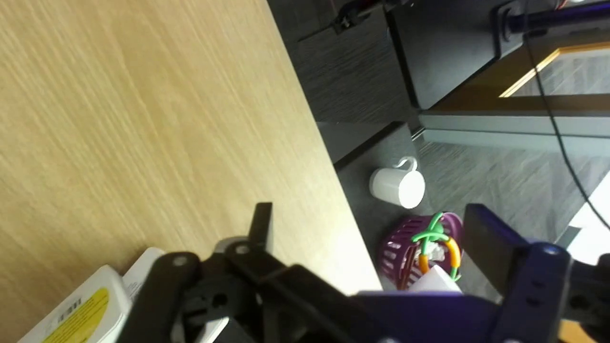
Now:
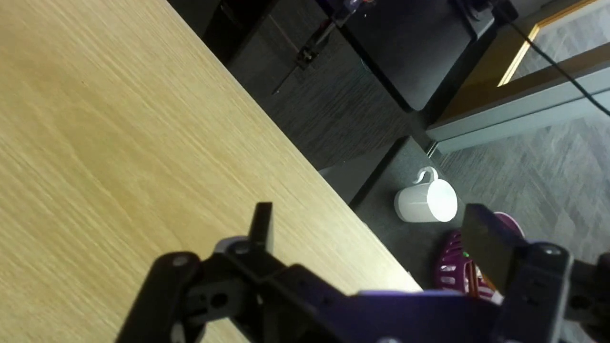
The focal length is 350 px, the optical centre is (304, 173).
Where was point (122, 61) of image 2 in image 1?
out of view
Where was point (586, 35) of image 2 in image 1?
[598, 73]
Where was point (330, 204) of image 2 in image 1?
[323, 169]
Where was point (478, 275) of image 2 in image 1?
[415, 258]
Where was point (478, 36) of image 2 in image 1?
[502, 56]
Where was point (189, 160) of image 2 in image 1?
[219, 97]
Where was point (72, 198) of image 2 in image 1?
[114, 101]
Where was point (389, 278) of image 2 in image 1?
[348, 243]
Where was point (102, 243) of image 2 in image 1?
[130, 147]
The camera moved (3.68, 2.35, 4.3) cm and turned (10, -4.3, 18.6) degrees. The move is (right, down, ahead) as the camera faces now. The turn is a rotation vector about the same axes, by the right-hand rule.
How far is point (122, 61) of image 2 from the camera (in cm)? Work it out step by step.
Match in image 1: out of view, so can't triangulate
Depth by eye ≈ 30.9 cm
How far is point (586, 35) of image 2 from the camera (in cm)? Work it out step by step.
Match in image 1: (598, 73)
Lens distortion: small
With the camera's turn undone = (598, 73) rotated by (-10, 4.3, -18.6) degrees = (587, 40)
Parallax in y = 40 - 35 = 5 px, too small to triangulate
Depth by eye ≈ 255.2 cm
